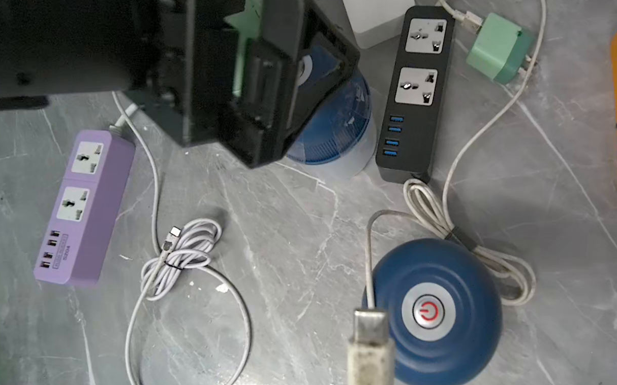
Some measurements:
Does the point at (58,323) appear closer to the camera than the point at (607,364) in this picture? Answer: nope
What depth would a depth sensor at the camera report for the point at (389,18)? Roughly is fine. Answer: 0.35 meters
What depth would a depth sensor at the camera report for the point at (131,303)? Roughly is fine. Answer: 0.39 meters
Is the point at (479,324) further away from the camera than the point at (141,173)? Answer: nope
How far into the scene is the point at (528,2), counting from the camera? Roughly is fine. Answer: 0.33 meters
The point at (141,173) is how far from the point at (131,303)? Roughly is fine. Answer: 0.14 meters
